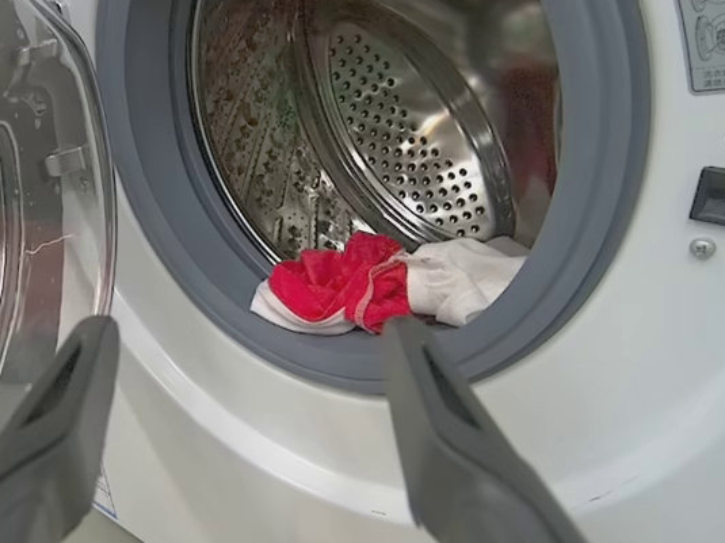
The estimated distance from the surface at x=603, y=123 to the surface at x=216, y=344 is 30 cm.
Relative to the camera, the surface at x=485, y=362 sits at a depth of 37 cm.
Taking the surface at x=488, y=363 as the reference, the surface at x=183, y=413 is farther away by 13 cm.
